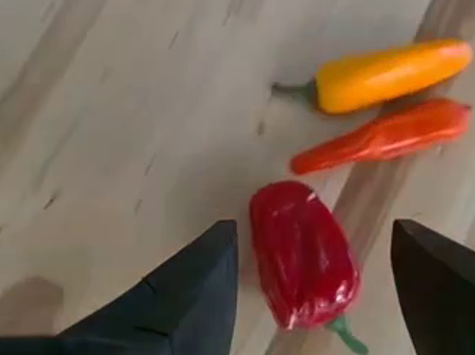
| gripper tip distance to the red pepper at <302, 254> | 1.7 centimeters |
